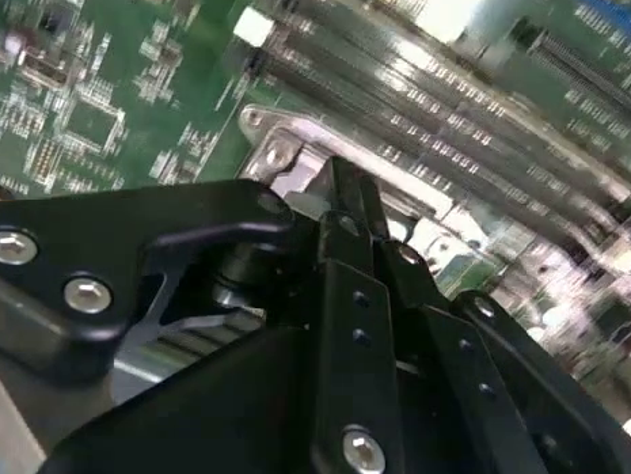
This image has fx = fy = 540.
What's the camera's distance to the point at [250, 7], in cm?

14.5

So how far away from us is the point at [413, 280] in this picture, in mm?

117

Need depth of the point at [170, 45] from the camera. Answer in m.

0.166

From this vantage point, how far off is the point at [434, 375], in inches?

3.5

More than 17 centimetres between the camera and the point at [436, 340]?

No

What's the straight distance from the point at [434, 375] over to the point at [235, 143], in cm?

11.9

